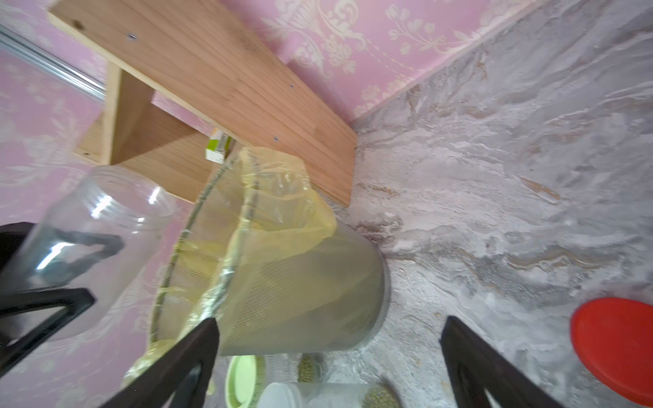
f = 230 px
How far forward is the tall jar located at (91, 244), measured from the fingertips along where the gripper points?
~7.2 cm.

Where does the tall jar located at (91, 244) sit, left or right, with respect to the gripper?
Left.

